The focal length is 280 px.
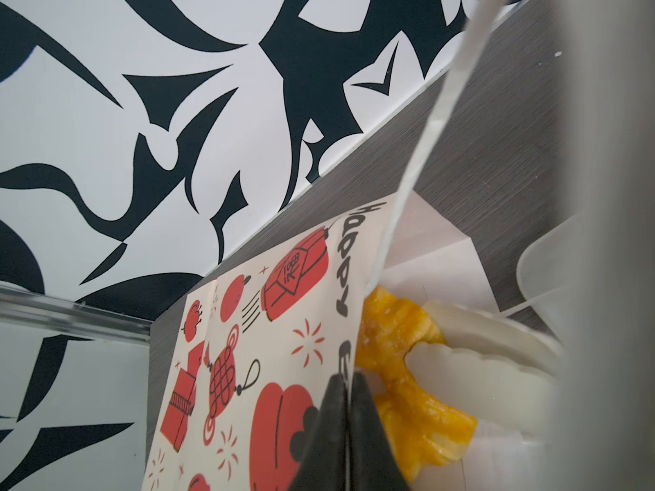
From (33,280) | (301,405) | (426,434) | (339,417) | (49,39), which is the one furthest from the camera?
(33,280)

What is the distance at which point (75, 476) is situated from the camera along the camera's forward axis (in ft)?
1.285

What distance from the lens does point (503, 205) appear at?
271mm

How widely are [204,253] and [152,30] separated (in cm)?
31.0

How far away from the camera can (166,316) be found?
507 mm

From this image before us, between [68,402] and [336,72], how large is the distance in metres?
0.585

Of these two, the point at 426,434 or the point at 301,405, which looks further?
the point at 426,434

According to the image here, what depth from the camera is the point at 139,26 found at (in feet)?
0.942

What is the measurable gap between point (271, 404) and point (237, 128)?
357mm

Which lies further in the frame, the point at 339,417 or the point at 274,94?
the point at 274,94

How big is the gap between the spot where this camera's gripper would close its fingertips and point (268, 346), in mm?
53

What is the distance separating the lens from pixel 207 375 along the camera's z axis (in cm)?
18.7

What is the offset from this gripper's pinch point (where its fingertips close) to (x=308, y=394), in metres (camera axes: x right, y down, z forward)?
(-0.012, 0.004, 0.008)

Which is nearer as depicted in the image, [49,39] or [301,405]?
[301,405]

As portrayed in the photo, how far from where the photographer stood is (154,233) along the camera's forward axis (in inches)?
17.55

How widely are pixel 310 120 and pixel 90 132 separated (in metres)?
0.266

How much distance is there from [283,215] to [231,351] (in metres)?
0.305

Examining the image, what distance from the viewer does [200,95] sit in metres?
0.346

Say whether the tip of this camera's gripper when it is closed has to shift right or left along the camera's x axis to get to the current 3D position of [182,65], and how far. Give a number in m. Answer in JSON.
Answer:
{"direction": "left", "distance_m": 0.172}

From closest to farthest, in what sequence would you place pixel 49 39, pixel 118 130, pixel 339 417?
pixel 339 417
pixel 49 39
pixel 118 130

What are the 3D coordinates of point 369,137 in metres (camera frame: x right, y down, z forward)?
(0.071, -0.168, 0.446)

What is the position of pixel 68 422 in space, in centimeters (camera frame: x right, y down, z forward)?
(-35.9, 23.0, 41.6)

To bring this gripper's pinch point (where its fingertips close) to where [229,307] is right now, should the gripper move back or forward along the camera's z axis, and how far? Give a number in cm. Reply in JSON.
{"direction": "forward", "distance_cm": 9.9}

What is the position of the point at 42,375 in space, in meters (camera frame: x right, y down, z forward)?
(-0.401, 0.171, 0.424)

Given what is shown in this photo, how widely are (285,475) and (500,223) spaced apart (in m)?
0.269

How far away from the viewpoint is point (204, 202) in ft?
1.443

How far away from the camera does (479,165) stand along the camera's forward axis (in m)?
0.302
